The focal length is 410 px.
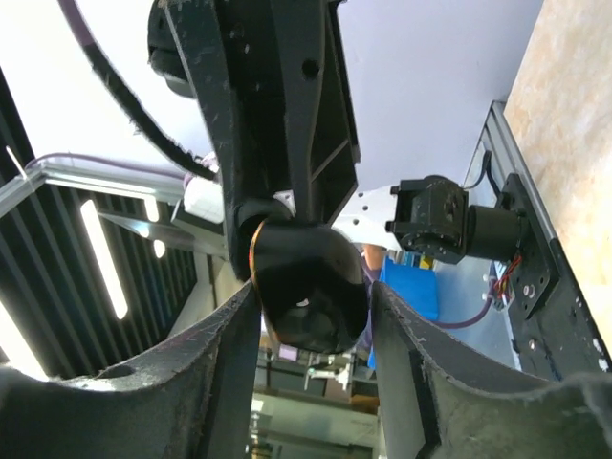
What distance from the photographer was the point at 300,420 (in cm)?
556.5

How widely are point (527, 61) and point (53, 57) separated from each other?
814mm

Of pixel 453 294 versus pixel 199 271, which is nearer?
pixel 453 294

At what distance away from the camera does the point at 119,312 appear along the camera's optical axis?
12.309 feet

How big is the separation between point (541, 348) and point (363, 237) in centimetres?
21.8

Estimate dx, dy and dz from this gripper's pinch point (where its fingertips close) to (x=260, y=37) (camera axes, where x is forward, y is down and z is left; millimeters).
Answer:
(35, -106, 24)

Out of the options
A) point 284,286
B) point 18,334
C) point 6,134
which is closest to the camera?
point 284,286

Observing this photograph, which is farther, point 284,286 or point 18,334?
point 18,334

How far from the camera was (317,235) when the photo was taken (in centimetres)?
12.6

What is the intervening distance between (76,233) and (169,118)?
2864mm

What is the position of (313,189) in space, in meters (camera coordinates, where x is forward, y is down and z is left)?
(0.164, -0.016, -0.003)

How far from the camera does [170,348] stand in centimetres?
8.7

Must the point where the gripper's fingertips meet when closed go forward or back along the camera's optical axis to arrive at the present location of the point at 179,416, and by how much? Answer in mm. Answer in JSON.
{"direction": "back", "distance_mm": 78}

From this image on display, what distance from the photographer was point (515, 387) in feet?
0.196

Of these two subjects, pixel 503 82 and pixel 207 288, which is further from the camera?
pixel 207 288

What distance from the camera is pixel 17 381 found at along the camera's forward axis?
0.039m

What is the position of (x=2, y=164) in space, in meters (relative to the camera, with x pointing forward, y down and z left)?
(2.815, -0.427, 2.005)

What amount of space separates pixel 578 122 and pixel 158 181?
2.586 ft

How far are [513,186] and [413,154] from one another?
11.03 inches

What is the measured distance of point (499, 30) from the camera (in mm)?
611

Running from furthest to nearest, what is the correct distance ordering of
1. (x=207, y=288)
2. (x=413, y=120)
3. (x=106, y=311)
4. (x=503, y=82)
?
(x=207, y=288) > (x=106, y=311) > (x=413, y=120) > (x=503, y=82)

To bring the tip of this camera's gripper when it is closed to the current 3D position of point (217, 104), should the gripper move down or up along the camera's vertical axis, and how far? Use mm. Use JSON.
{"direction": "up", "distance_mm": 74}

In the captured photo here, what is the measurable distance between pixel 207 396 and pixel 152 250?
406.3 centimetres

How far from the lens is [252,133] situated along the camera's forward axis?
197mm

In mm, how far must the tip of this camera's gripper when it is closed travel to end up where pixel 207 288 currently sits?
4196

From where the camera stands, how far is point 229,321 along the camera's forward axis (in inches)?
4.17

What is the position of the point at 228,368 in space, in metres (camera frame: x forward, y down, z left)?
(0.105, 0.035, 0.020)
